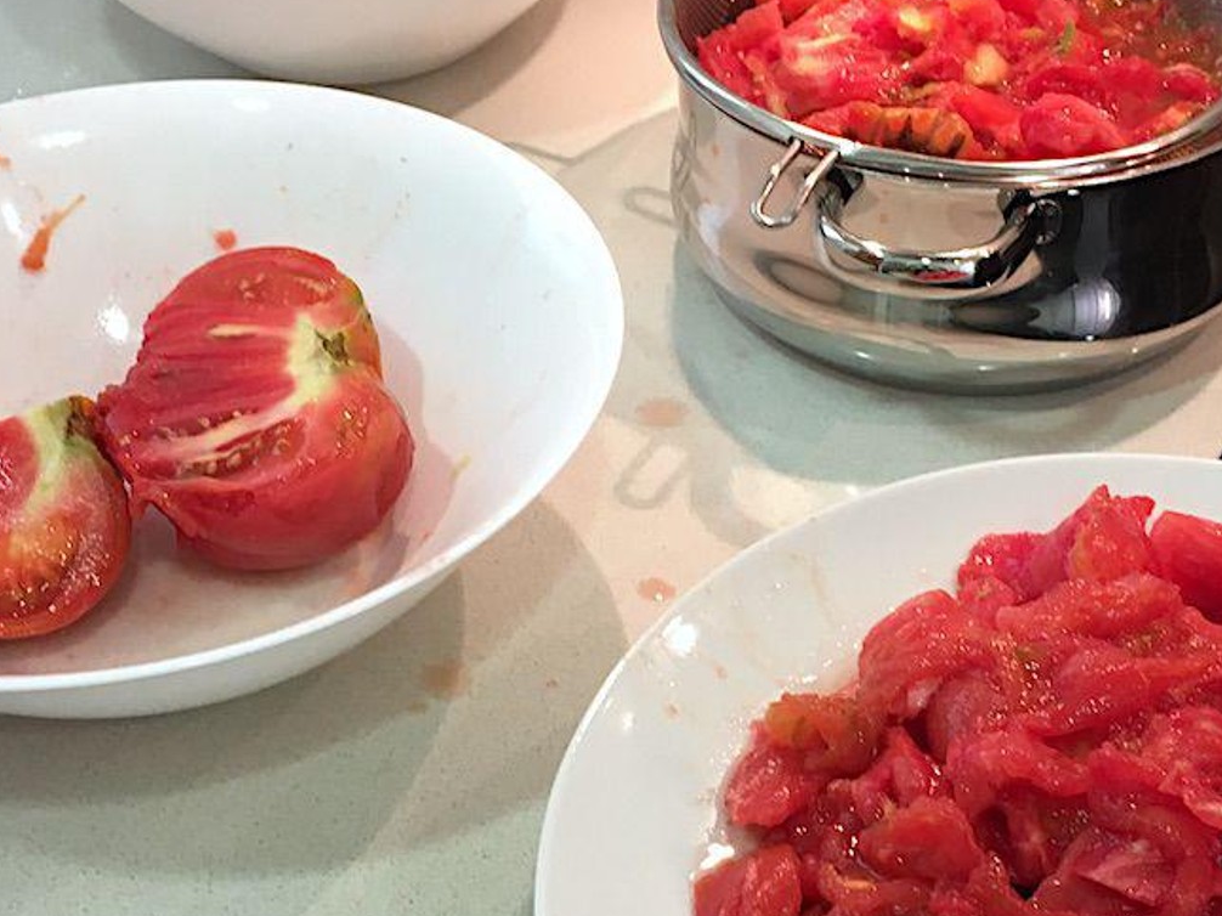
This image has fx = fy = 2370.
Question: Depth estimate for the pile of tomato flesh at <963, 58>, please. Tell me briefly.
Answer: 78.7 cm, roughly.

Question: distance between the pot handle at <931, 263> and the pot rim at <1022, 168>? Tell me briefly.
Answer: Estimated: 3.9 cm.

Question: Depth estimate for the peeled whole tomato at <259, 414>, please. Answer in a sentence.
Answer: The camera is 66.3 cm from the peeled whole tomato at <259, 414>.

